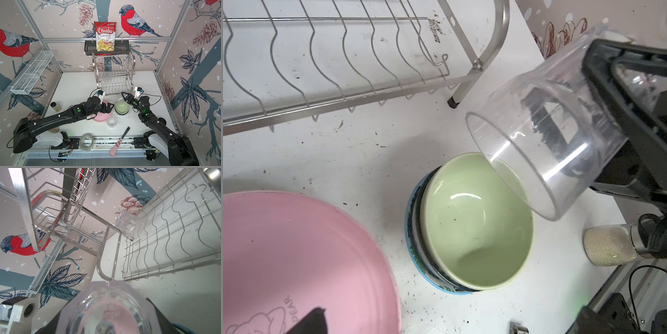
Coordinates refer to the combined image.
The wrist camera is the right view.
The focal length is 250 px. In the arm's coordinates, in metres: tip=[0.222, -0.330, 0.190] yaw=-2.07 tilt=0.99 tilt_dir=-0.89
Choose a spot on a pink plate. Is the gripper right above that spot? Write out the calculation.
Pink plate: pixel (231, 266)
Going straight down, the gripper lands at: (361, 306)
Gap right in the image ≈ -0.097 m
Gap up in the image ≈ 0.027 m
Image right, in the arm's axes = (cos(yaw), sin(yaw)) = (cos(-2.07), sin(-2.07)) = (-0.479, -0.878)
Image up, in the arm's axes = (-sin(yaw), cos(yaw)) = (0.878, -0.479)
Move = gap right * image right + gap up * image up = -0.097 * (-0.479, -0.878) + 0.027 * (0.878, -0.479) = (0.070, 0.072) m
Target = tip + move = (0.222, -0.330) + (0.070, 0.072) = (0.292, -0.258) m
Distance to move = sqrt(0.070^2 + 0.072^2) = 0.100 m
Lined up (within 0.02 m)? 0.100 >= 0.02, so no
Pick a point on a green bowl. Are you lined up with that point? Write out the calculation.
Green bowl: pixel (475, 224)
Going straight down, the gripper lands at: (361, 306)
Gap right in the image ≈ 0.108 m
Gap up in the image ≈ 0.073 m
Image right, in the arm's axes = (cos(yaw), sin(yaw)) = (cos(-2.07), sin(-2.07)) = (-0.479, -0.878)
Image up, in the arm's axes = (-sin(yaw), cos(yaw)) = (0.878, -0.479)
Move = gap right * image right + gap up * image up = 0.108 * (-0.479, -0.878) + 0.073 * (0.878, -0.479) = (0.012, -0.130) m
Target = tip + move = (0.222, -0.330) + (0.012, -0.130) = (0.234, -0.460) m
Distance to move = sqrt(0.012^2 + (-0.130)^2) = 0.131 m
Lined up (within 0.02 m)? 0.131 >= 0.02, so no
